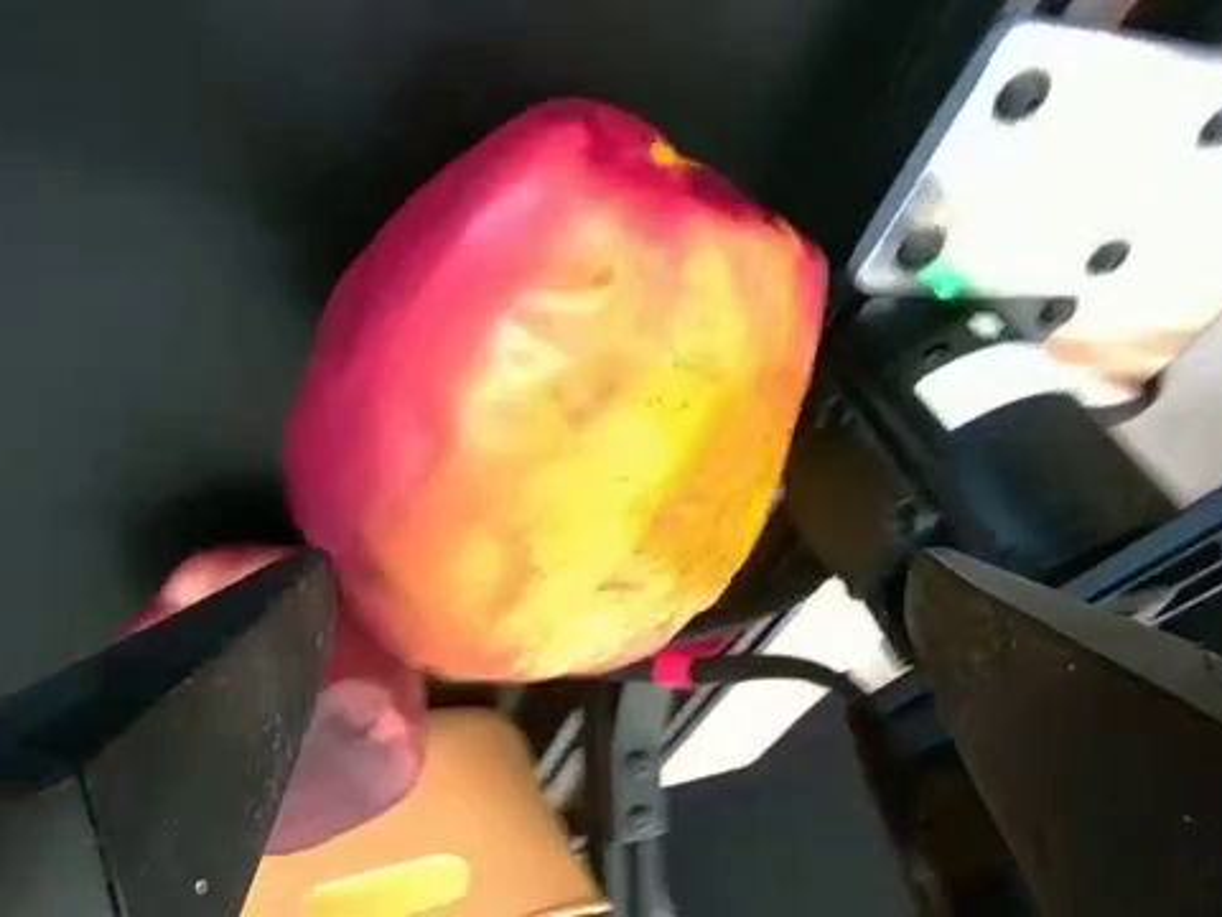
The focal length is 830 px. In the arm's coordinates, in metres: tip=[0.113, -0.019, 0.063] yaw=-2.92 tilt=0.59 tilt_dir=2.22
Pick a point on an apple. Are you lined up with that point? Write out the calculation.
Apple: pixel (556, 383)
Where the gripper would land: (617, 524)
Error right in the picture ≈ -0.007 m
Error up in the picture ≈ 0.020 m
Picture right, in the arm's axes = (cos(yaw), sin(yaw)) = (cos(-2.92), sin(-2.92)) = (-0.976, -0.220)
Picture up, in the arm's axes = (-sin(yaw), cos(yaw)) = (0.220, -0.976)
Move = error right * picture right + error up * picture up = -0.007 * (-0.976, -0.220) + 0.020 * (0.220, -0.976) = (0.011, -0.018) m
Target = tip + move = (0.113, -0.019) + (0.011, -0.018) = (0.124, -0.037) m
Length of the move = sqrt(0.011^2 + (-0.018)^2) = 0.021 m
Lined up (within 0.02 m)? 0.021 >= 0.02, so no
